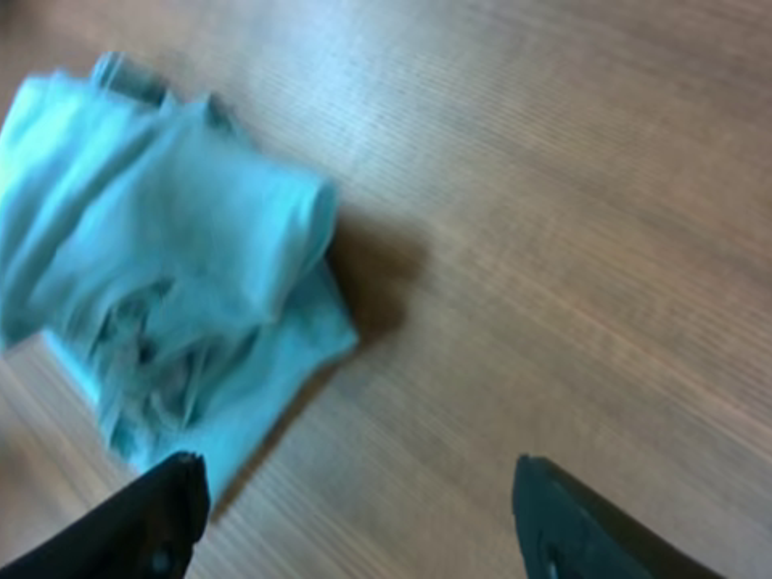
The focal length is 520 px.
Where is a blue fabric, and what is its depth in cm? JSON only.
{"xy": [163, 230], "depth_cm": 22.2}
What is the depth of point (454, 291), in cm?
22.8
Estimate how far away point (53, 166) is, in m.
0.23
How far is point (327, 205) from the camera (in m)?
0.22
